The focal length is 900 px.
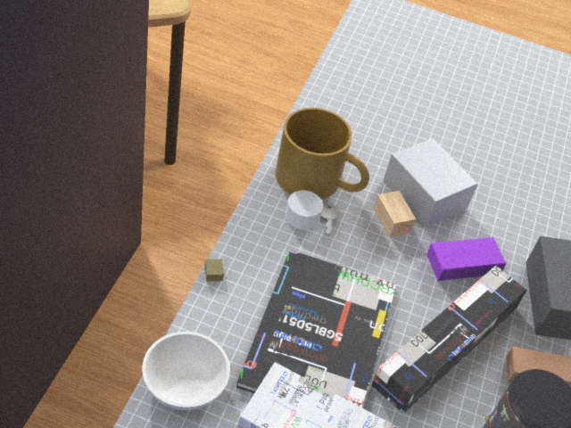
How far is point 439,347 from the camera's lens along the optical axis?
3.012ft

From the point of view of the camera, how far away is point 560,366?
3.094ft

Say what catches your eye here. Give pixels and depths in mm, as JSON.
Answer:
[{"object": "block", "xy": [394, 213], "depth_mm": 1049}, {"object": "key", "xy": [329, 216], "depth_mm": 1061}, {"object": "bowl", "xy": [186, 370], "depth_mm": 896}]

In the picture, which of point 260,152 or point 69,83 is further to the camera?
point 260,152

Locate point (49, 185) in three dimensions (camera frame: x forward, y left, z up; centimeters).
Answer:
(143.5, 37.5, 4.5)

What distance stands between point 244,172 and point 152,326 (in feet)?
1.693

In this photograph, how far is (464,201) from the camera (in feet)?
3.556

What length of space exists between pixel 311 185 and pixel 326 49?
296mm

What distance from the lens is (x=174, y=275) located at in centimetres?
201.6

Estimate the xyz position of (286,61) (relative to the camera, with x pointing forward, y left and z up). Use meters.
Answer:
(2.572, -0.004, 0.436)

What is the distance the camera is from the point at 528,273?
1044 mm

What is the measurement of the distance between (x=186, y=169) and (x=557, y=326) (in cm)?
138.7

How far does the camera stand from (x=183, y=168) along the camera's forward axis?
2.237 metres

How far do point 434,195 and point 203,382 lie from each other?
0.353 metres

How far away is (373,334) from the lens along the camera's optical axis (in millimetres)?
949

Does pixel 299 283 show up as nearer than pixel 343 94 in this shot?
Yes

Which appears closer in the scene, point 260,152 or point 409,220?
point 409,220

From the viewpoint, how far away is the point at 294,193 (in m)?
1.048
